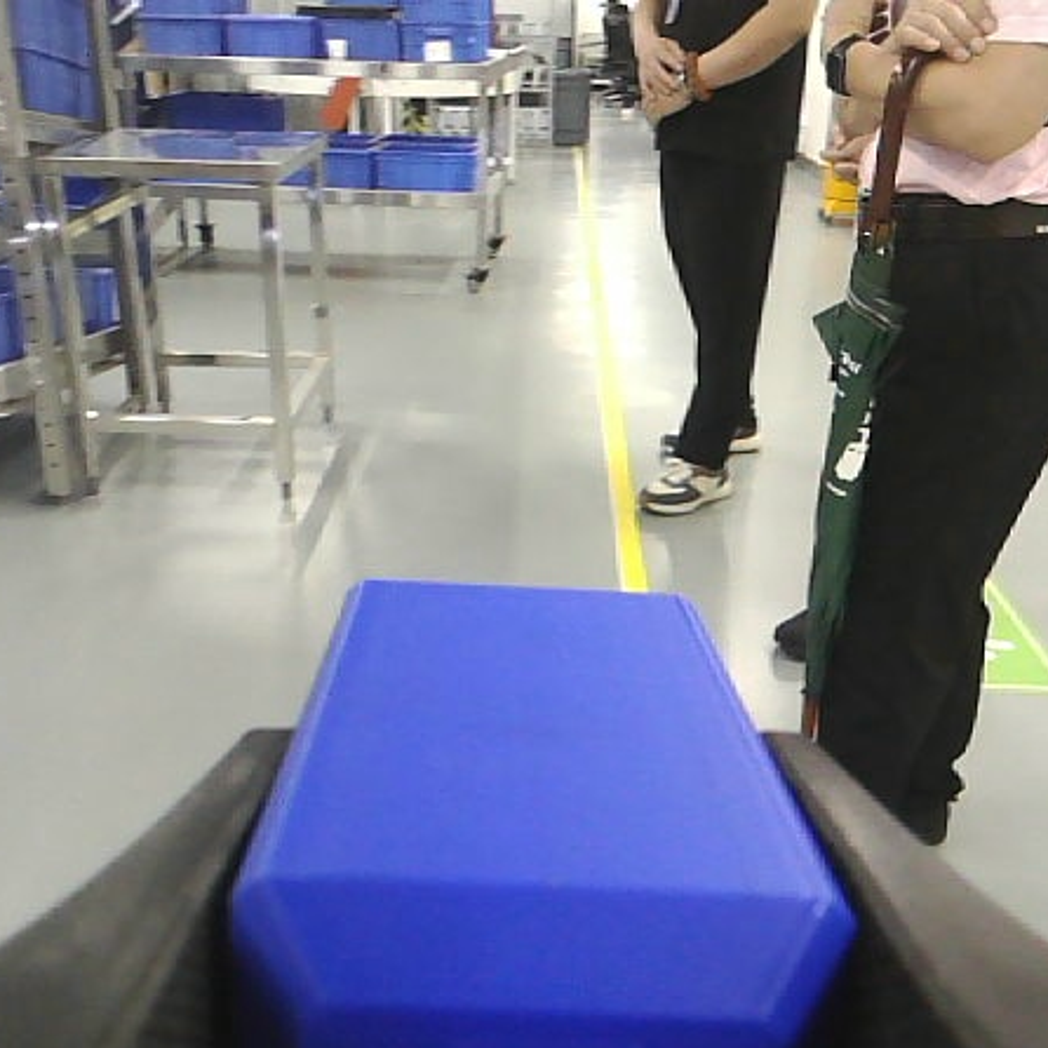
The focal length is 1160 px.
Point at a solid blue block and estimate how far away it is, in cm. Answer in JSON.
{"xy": [536, 898], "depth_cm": 8.3}
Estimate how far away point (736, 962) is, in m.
0.083
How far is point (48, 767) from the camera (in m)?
1.784
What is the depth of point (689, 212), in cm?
262.0
